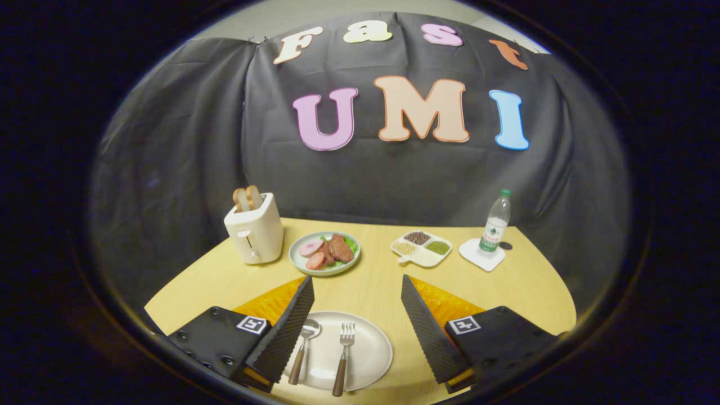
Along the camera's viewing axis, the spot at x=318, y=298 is 14.2 inches out.
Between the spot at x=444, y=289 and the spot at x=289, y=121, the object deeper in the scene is the spot at x=289, y=121.
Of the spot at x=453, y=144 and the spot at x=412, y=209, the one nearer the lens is the spot at x=453, y=144.
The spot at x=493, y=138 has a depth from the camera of 21.8 inches.
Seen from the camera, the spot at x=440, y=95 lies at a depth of 21.2 inches.
